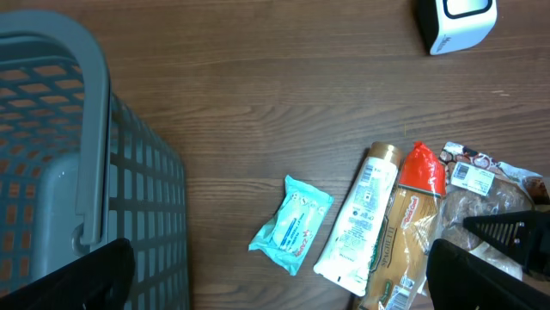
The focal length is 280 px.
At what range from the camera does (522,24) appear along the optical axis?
18.80 inches

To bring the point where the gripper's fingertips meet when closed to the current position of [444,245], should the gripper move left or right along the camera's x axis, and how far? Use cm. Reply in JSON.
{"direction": "right", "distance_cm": 5.2}

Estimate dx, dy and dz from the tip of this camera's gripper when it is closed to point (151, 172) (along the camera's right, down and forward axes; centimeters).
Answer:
(-13.2, -1.6, 20.2)

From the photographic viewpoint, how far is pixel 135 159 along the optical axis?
0.262 metres

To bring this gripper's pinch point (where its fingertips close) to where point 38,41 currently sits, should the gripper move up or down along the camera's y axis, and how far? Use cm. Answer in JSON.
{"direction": "up", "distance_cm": 11.9}

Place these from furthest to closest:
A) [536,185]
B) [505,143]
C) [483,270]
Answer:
[505,143], [536,185], [483,270]

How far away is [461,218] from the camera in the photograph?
408 millimetres

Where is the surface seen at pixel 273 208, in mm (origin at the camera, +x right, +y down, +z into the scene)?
(-4, 83, 440)

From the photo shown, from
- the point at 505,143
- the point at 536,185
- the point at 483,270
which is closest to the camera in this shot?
the point at 483,270

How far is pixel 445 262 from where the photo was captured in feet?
0.268

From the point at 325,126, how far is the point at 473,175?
0.238 meters

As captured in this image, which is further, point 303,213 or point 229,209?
point 229,209

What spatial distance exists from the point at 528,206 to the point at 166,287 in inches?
19.29

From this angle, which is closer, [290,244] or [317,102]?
[290,244]

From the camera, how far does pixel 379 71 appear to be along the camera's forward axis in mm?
477

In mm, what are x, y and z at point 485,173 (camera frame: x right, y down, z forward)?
(316, 27, 417)

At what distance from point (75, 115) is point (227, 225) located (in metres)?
0.251

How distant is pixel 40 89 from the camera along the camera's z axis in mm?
267

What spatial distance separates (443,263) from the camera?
0.083m

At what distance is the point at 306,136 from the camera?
46.2 centimetres

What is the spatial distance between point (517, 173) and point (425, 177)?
15.6 cm

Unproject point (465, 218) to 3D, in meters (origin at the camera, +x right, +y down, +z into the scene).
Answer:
(0.274, 0.091, 0.401)

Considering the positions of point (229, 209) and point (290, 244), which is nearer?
point (290, 244)

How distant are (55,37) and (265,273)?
0.373m

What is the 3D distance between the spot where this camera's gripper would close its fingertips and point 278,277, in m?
0.357

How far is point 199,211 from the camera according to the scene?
0.448 metres

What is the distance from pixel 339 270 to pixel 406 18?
0.443 metres
